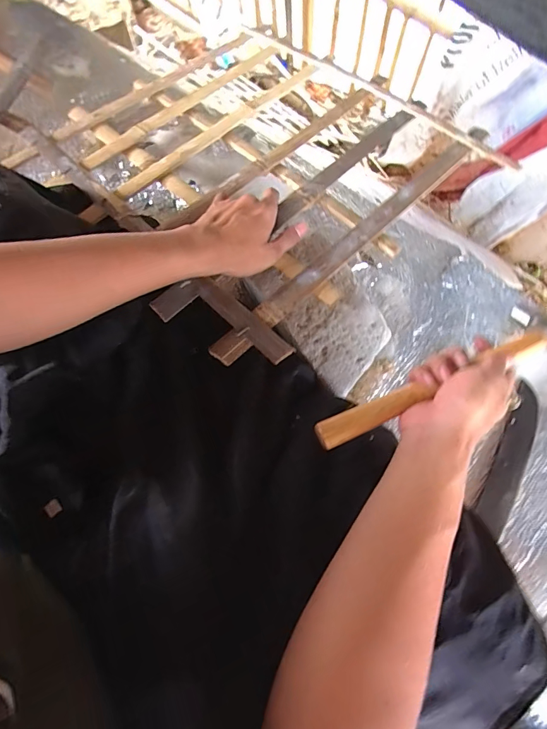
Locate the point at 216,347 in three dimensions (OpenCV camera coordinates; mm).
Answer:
(-59, -17, 415)

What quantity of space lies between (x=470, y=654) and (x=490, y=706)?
0.045 meters

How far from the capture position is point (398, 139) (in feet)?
3.745

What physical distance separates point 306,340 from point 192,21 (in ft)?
6.068

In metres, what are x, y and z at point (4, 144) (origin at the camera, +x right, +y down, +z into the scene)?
(-0.421, -0.345, 0.628)

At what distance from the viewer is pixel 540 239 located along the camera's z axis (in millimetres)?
1044

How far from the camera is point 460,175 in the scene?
106.5 cm

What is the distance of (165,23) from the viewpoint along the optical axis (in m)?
1.620

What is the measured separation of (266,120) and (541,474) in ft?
4.058

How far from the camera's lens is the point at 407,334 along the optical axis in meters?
0.564

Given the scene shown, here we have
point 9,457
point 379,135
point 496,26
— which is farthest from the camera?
point 496,26

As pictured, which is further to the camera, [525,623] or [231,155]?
[231,155]

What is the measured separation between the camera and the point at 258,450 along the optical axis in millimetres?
382

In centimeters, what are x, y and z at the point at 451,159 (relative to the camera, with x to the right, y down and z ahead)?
(23.7, -27.3, 53.5)

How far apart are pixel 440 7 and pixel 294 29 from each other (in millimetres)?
542

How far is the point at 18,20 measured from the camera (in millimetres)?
682

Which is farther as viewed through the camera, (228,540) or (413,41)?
(413,41)

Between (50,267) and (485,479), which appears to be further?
(485,479)

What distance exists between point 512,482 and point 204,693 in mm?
413

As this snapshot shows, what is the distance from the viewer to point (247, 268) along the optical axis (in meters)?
0.445

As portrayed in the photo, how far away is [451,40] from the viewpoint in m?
0.813

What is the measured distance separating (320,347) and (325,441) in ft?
0.501

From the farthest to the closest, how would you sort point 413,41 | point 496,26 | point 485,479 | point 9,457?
point 413,41
point 496,26
point 485,479
point 9,457
